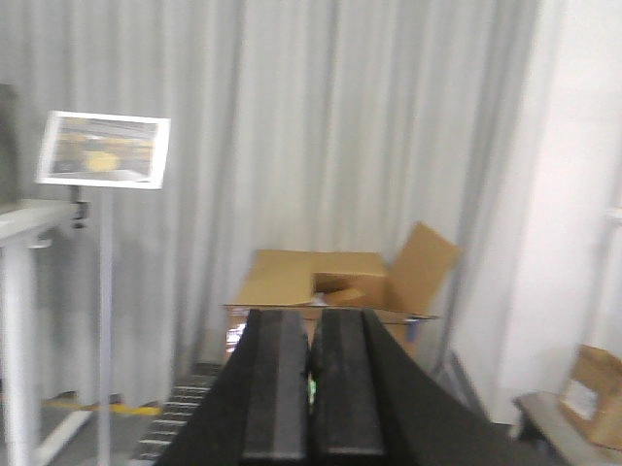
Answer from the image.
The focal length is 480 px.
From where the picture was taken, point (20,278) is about 1.40 m away.
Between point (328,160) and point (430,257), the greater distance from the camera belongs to point (328,160).
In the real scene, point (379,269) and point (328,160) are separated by 0.44 m, point to point.
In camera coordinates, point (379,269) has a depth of 1.72 m.
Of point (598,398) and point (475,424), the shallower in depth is point (475,424).
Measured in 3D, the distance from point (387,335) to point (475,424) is 0.03 m.
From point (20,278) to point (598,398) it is 1.64 m.
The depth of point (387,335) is 0.10 m.
